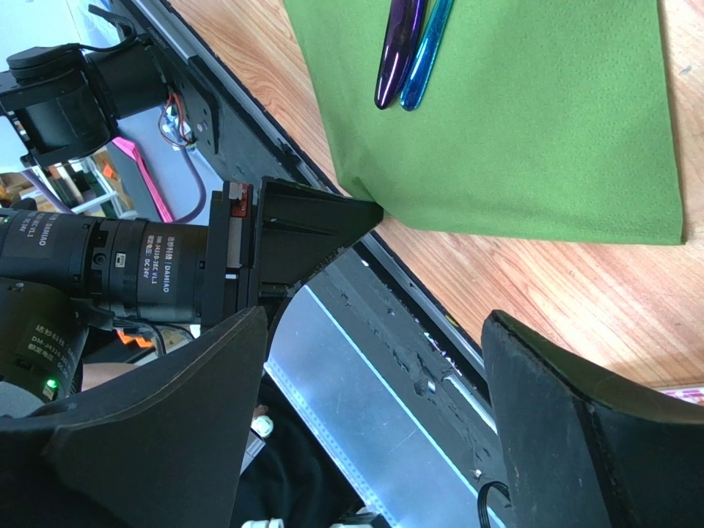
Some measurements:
Comparing pixel (180, 392) and pixel (545, 155), the smaller distance from the camera belongs to pixel (180, 392).
Judging by eye, pixel (669, 383) is 20 centimeters from the camera.
The distance between the lens and pixel (558, 468) is 8 centimeters.
Relative to the camera, pixel (267, 61) sits at a depth of 33 centimeters.
In the comparison between pixel (171, 280) and pixel (541, 154), the closer to the camera is pixel (541, 154).
Pixel (171, 280) and pixel (541, 154) sit about 19 centimeters from each other.
Measured in 3D, the distance from pixel (669, 383) to pixel (558, 468) is 15 centimeters.
